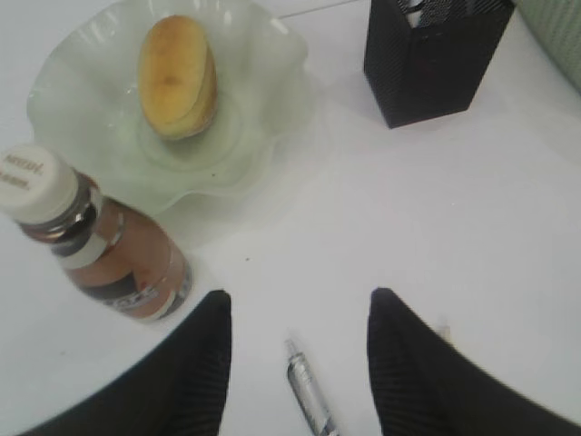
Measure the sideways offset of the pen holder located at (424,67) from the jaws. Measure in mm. Just about 90 millimetres right.
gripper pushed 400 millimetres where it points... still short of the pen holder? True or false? false
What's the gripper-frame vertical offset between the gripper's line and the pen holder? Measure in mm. 48 millimetres up.
